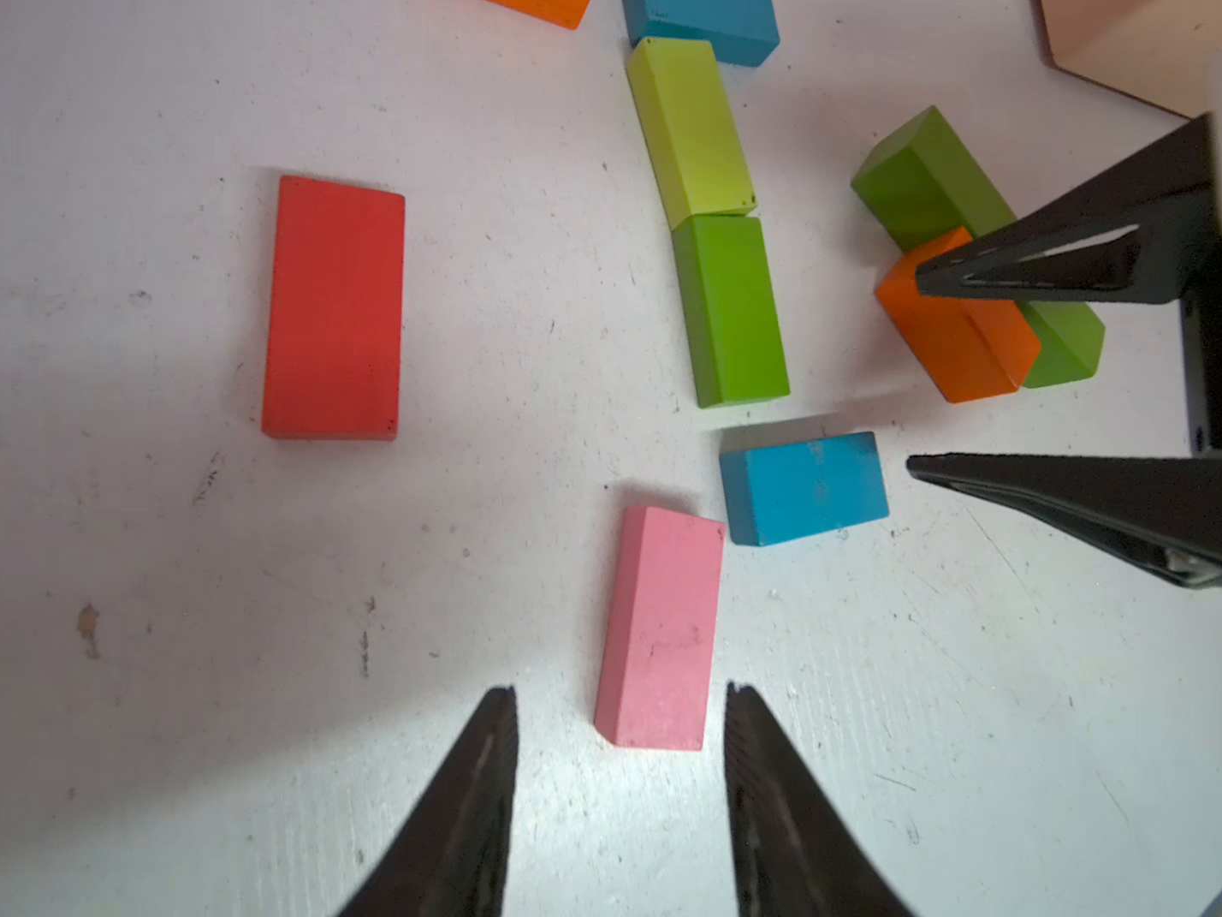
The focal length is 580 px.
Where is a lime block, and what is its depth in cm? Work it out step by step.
Location: (689, 125)
Edges: (663, 38), (713, 213)
Span in the image = √((713 − 663)² + (213 − 38)²) = 182 px
Physical span ≈ 6.0 cm
Distance from the camera = focal length × physical span / span in the image = 580 × 6.0 / 182 = 19.1 cm
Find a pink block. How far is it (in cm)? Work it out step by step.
Location: (659, 628)
Edges: (608, 623), (714, 635)
Span in the image = √((714 − 608)² + (635 − 623)²) = 107 px
Physical span ≈ 3.1 cm
Distance from the camera = focal length × physical span / span in the image = 580 × 3.1 / 107 = 16.8 cm
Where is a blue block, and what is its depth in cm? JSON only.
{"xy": [699, 0], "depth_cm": 20.9}
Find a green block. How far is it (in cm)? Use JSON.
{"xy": [729, 308], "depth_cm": 19.2}
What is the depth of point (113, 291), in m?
0.135
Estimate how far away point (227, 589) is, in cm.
13.5
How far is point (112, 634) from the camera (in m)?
0.125
